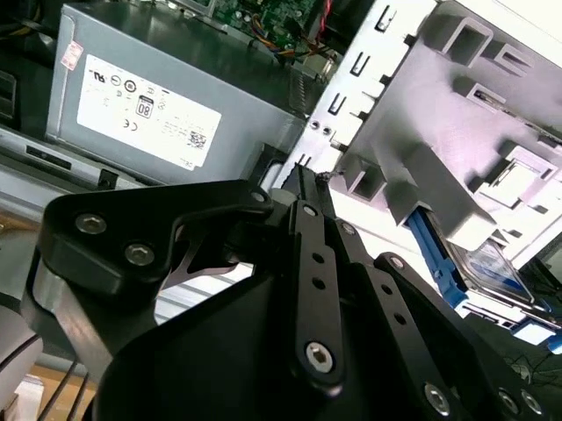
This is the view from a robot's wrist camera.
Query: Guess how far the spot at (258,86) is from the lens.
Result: 0.216 m.
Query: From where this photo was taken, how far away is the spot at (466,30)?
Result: 0.284 m.
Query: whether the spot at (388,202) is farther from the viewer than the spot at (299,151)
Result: Yes.
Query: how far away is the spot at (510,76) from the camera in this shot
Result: 0.323 m.
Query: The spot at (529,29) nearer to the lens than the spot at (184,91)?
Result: No.
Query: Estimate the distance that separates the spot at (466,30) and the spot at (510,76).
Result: 0.077 m.
